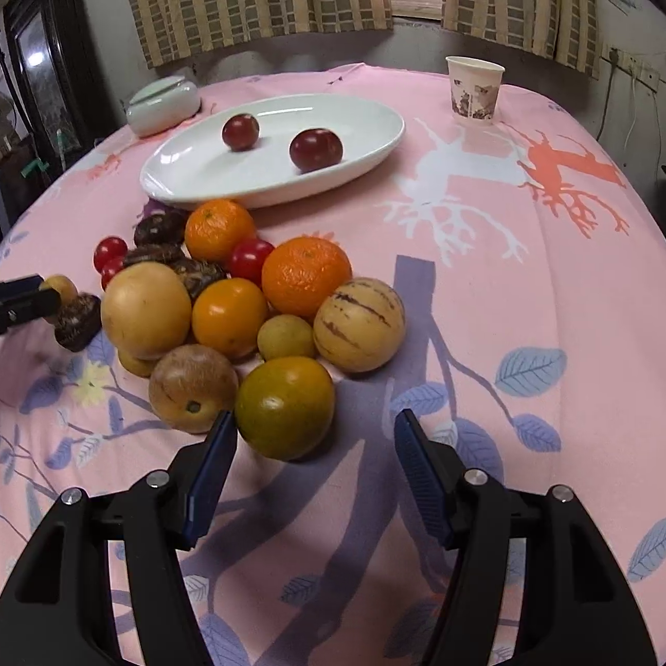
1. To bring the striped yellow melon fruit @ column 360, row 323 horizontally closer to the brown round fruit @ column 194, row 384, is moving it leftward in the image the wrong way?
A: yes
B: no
B
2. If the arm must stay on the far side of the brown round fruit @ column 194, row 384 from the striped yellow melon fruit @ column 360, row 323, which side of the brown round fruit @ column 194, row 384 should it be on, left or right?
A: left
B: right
A
